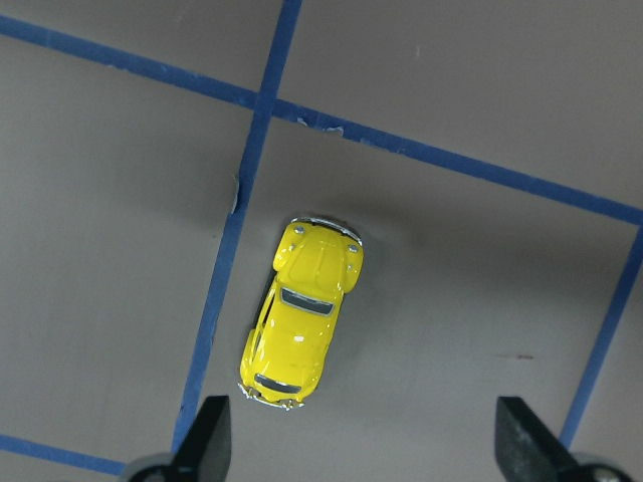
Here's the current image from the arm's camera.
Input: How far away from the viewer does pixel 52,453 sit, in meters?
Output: 0.291 meters.
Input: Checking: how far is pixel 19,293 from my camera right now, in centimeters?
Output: 27.2 centimeters.
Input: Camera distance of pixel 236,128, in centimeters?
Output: 26.0 centimeters.
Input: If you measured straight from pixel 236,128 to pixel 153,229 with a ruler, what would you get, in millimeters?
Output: 76 millimeters.
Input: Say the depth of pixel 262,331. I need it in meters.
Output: 0.248 meters.
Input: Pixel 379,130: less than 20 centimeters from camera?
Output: No.
